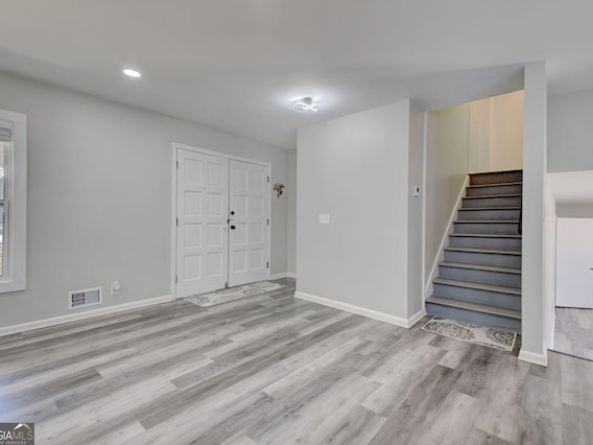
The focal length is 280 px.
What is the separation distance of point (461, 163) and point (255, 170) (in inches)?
141

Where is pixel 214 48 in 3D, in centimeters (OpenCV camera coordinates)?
(-66, -140, 230)

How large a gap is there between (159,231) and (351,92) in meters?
2.99

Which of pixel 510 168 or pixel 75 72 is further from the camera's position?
pixel 510 168

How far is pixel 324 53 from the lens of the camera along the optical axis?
7.67 ft

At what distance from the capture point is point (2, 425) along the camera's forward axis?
164 cm

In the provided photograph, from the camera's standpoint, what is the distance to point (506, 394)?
1.96m

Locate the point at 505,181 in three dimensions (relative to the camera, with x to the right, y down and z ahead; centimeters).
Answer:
(359, -71, 481)

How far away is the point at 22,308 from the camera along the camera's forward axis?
9.49 ft

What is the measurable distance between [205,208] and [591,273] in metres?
7.53

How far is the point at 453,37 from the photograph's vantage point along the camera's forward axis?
2070 millimetres

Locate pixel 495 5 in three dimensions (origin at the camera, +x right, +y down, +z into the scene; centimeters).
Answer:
(124, -134, 174)

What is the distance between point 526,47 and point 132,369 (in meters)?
3.96

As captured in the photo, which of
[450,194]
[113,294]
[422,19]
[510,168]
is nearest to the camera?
[422,19]

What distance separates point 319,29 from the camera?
79.9 inches

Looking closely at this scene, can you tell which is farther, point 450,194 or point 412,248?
point 450,194

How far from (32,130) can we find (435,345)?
4548 mm

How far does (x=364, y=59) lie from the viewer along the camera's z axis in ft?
7.89

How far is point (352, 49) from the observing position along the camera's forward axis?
7.45 ft

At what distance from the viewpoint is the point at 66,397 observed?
1891 mm

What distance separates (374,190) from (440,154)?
4.31 ft

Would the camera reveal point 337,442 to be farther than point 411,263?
No

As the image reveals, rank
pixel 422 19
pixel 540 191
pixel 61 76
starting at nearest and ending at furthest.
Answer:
pixel 422 19 → pixel 540 191 → pixel 61 76
